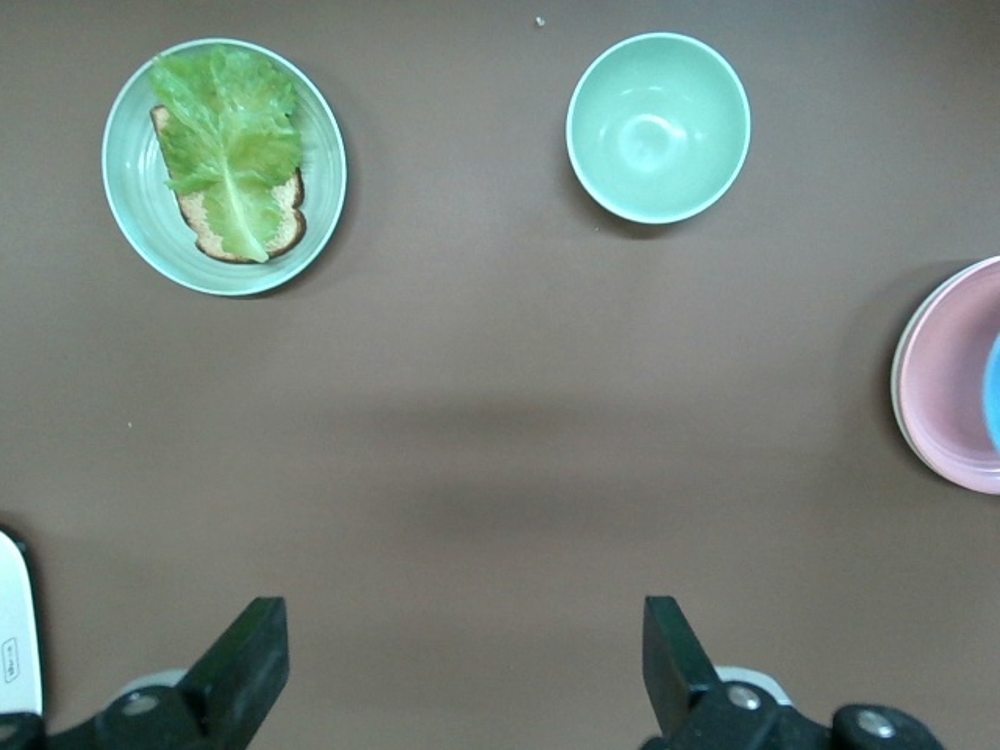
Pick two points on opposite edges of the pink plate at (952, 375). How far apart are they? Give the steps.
Real size ~ 16.1 cm
Edges: (945, 282), (945, 477)
Size in the image = 477 - 282 = 195 px
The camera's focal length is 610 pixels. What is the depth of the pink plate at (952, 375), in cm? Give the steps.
Distance from the camera = focal length * real size / size in the image = 610 * 16.1 / 195 = 50.4 cm
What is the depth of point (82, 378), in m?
0.53
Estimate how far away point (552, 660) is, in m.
0.55
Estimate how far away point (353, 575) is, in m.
0.55
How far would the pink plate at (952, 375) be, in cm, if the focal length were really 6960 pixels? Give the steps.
Distance from the camera = focal length * real size / size in the image = 6960 * 16.1 / 195 = 574.6 cm
